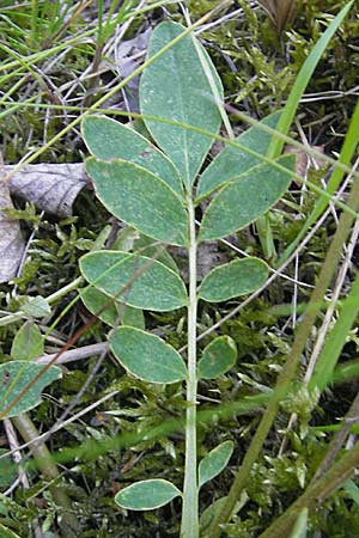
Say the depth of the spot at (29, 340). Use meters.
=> About 0.203 meters from the camera.
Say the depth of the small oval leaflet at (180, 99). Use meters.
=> About 0.204 meters from the camera.
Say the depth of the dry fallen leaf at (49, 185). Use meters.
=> About 0.227 meters from the camera.
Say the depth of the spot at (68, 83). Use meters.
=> About 0.246 meters from the camera.
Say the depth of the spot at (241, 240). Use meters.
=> About 0.216 meters from the camera.
